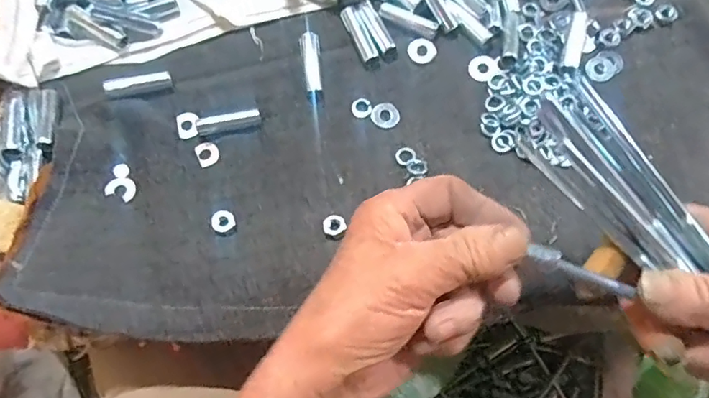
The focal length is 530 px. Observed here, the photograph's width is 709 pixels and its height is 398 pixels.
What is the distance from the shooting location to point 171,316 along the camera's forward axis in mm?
308

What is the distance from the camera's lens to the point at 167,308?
1.015 feet

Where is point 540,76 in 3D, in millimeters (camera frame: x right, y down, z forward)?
(125, -83, 357)

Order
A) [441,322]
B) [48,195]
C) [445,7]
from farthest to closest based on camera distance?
[445,7]
[48,195]
[441,322]

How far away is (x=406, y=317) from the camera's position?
222 mm

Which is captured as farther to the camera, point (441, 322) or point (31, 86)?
point (31, 86)

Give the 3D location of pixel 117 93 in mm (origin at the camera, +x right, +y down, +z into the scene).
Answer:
(-160, -71, 358)

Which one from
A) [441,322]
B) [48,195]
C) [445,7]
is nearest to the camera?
[441,322]

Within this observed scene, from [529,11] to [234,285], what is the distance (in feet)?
0.919

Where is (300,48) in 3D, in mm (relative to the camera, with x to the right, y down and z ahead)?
(-37, -104, 367)

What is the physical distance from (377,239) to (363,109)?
141 millimetres

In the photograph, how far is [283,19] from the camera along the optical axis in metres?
0.379

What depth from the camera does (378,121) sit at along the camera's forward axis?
0.357 metres

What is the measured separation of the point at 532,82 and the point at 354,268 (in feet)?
0.667

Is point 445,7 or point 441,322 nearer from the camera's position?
point 441,322

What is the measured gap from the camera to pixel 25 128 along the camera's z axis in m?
0.350

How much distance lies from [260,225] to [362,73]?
0.416 ft

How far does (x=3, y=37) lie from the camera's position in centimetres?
34.7

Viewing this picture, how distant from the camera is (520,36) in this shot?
0.373 meters

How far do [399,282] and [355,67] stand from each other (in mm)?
192

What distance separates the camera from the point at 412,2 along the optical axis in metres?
0.373

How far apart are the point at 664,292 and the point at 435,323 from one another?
0.326ft
